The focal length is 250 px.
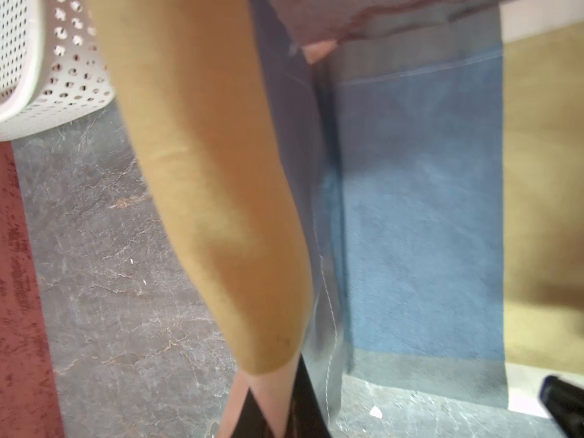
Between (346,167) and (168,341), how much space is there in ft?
0.885

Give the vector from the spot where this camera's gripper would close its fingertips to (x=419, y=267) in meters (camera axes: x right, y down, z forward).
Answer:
(0.092, -0.018, 0.078)

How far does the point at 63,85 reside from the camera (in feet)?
0.647

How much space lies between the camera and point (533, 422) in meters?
0.165

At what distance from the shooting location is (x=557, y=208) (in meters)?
0.145

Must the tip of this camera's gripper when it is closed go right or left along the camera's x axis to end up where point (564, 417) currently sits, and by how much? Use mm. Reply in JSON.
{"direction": "right", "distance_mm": 129}

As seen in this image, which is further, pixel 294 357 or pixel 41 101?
pixel 41 101

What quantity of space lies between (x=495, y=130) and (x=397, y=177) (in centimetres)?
5.7

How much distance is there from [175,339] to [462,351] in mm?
275

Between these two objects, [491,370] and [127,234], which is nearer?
[491,370]

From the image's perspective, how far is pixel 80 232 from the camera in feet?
1.034

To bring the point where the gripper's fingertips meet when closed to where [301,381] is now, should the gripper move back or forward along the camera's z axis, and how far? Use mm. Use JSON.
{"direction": "back", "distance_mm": 22}

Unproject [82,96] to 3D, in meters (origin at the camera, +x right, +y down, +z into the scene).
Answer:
(-0.199, -0.108, 0.222)

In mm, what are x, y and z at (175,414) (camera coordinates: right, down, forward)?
(-144, 226, 296)

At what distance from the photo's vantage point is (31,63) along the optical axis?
164mm

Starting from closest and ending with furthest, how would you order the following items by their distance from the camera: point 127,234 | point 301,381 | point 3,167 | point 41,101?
point 301,381
point 41,101
point 127,234
point 3,167

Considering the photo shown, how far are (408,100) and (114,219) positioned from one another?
326mm

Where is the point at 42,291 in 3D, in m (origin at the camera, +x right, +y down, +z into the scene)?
(-0.402, 0.110, 0.375)

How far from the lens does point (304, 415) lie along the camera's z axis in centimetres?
6.2

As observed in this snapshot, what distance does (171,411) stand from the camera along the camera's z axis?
0.297 m

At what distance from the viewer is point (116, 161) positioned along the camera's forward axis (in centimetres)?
27.2

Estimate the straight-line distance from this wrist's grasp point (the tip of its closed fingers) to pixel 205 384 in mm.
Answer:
231

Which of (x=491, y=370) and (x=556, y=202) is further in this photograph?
(x=491, y=370)

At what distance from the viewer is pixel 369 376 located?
0.199 m

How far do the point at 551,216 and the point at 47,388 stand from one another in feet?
2.308

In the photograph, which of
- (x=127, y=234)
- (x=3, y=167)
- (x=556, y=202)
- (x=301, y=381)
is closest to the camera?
(x=301, y=381)
